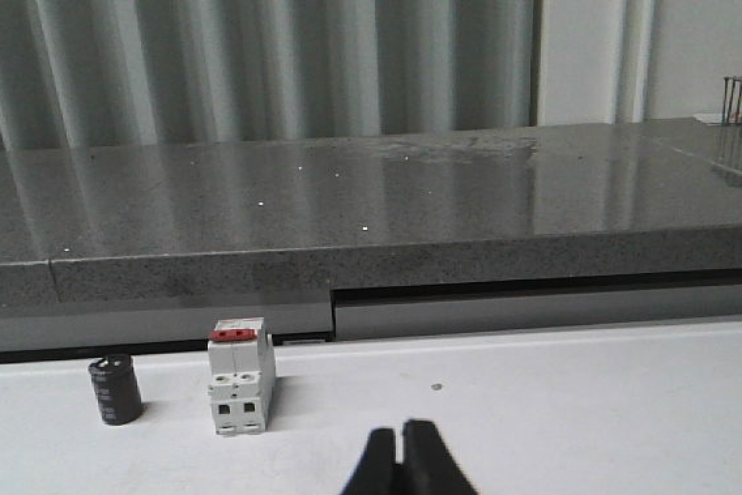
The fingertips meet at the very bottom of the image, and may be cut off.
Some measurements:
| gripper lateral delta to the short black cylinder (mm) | left 210 |
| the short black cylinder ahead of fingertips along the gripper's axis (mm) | 320 |
